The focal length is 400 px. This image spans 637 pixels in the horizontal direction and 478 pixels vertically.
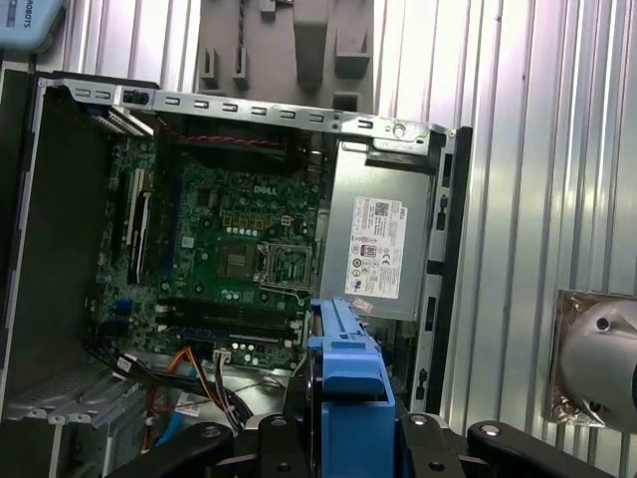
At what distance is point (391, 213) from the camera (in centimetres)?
31.4

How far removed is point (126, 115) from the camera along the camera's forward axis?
1.245 feet

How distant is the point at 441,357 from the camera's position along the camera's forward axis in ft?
0.985

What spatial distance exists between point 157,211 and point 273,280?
143 mm

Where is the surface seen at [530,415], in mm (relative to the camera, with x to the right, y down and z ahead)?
(262, 210, 476)

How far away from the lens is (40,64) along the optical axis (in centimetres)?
47.2

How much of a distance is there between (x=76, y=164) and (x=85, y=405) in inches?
8.63

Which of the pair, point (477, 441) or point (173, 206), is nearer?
point (477, 441)

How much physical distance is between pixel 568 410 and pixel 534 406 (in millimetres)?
36

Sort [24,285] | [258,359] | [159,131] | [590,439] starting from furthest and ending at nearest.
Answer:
1. [590,439]
2. [258,359]
3. [159,131]
4. [24,285]

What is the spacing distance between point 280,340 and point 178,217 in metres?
0.182

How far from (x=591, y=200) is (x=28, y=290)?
602 mm

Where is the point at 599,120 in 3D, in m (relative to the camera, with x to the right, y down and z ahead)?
(0.351, -0.152, 0.484)

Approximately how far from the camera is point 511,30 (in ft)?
1.590

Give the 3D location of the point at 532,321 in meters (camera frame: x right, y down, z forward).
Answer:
(0.264, 0.095, 0.477)

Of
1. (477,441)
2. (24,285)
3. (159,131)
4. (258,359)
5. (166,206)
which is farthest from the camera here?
(258,359)

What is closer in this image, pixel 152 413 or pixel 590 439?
pixel 152 413

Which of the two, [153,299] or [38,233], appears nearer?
[38,233]

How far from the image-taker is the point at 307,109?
30.0 cm

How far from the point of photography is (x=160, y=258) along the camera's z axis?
42.2cm

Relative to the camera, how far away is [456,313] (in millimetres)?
478

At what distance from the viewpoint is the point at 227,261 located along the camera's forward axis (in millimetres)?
451

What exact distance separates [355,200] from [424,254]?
0.226 ft
